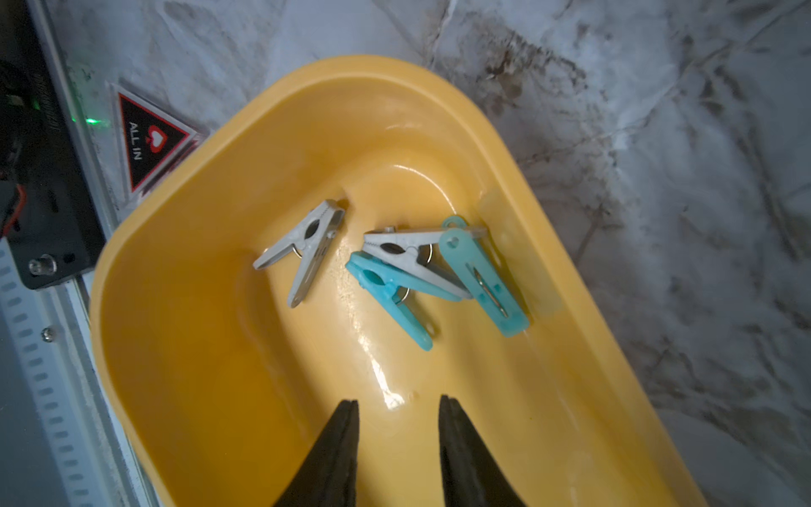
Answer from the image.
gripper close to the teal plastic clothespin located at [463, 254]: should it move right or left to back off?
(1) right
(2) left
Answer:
2
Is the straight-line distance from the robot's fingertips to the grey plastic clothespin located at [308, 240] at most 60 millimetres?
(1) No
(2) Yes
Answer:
1
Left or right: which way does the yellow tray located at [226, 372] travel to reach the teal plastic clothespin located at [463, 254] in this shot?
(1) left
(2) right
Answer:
2
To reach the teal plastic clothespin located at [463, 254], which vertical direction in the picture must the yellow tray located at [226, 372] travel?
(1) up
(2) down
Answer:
1
